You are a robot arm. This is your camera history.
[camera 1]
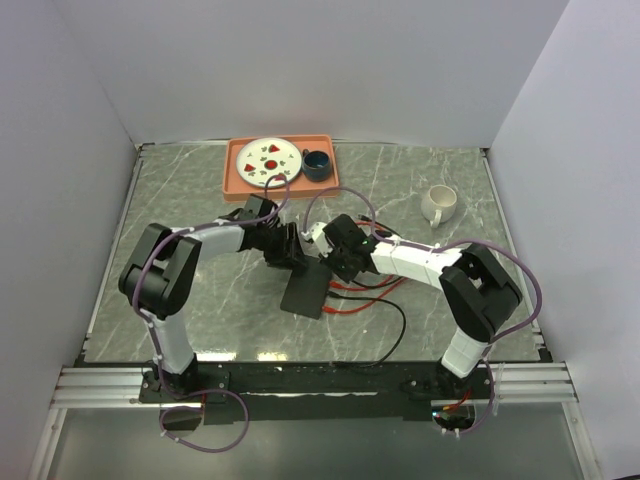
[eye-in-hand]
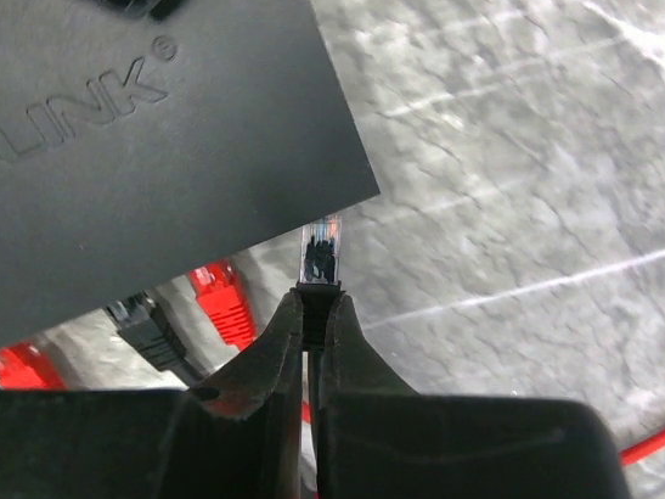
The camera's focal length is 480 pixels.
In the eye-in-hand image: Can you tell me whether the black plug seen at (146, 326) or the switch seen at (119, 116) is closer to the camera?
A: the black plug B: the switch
B: the switch
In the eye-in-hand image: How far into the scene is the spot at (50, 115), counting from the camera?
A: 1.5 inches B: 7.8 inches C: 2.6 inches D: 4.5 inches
D: 4.5 inches
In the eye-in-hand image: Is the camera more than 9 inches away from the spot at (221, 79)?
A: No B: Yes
A: No
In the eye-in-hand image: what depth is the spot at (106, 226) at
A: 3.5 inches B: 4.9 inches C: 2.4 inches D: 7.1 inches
B: 4.9 inches
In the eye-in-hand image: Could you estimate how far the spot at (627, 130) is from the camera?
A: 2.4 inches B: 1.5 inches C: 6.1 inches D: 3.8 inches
C: 6.1 inches
